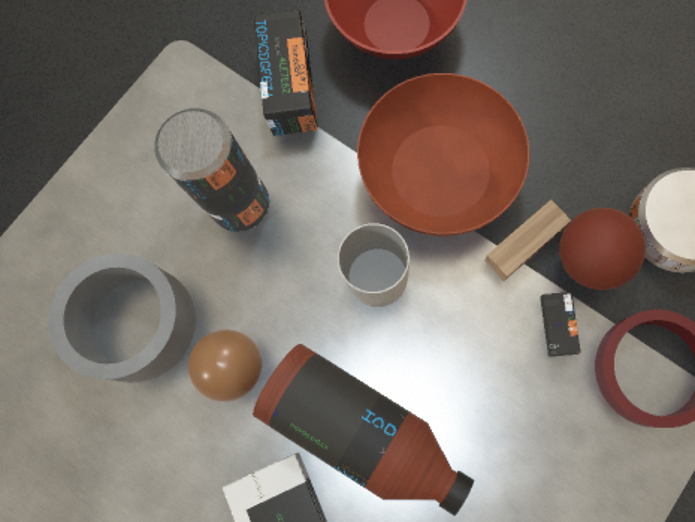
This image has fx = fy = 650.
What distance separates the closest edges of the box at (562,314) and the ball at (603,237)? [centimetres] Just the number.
1
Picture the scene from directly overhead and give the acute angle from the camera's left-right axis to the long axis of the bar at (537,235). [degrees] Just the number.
40
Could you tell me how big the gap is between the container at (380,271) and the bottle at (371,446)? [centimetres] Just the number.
6
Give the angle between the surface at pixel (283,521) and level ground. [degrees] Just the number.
0
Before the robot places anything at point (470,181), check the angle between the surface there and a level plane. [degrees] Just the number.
0
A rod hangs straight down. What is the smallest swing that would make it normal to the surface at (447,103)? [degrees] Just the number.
49
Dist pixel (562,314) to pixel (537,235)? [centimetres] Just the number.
7
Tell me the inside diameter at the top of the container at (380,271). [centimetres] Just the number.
5
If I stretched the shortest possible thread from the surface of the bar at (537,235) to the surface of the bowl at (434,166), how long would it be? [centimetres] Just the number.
2
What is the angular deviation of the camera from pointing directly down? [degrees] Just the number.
15
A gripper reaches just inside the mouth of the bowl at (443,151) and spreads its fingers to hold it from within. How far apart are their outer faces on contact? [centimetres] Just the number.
14
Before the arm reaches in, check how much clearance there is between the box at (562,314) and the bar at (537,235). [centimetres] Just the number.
3
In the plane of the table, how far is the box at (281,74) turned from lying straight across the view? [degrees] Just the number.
83
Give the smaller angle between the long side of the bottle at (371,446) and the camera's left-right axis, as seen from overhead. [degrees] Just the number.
32
